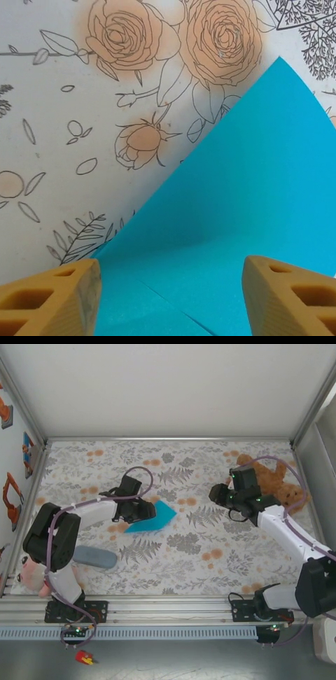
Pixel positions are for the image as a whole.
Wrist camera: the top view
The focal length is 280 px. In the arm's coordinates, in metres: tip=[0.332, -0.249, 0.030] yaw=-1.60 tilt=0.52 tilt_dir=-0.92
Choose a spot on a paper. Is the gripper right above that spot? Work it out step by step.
Paper: at (260, 189)
Spot straight below the gripper: (152, 250)
Error right in the image ≈ 0.051 m
Error up in the image ≈ 0.021 m
Image right, in the arm's axes = (cos(yaw), sin(yaw)) = (cos(-1.60), sin(-1.60)) = (-0.029, -1.000)
Image up, in the arm's axes = (-sin(yaw), cos(yaw)) = (1.000, -0.029)
Move = error right × image right + error up × image up = 0.051 × (-0.029, -1.000) + 0.021 × (1.000, -0.029) = (0.020, -0.052) m
Target = tip + move = (0.332, -0.249) + (0.020, -0.052) = (0.352, -0.301) m
Length of the move = √(0.020² + (-0.052)²) = 0.056 m
Lined up (within 0.02 m)? 0.056 ≥ 0.02, so no
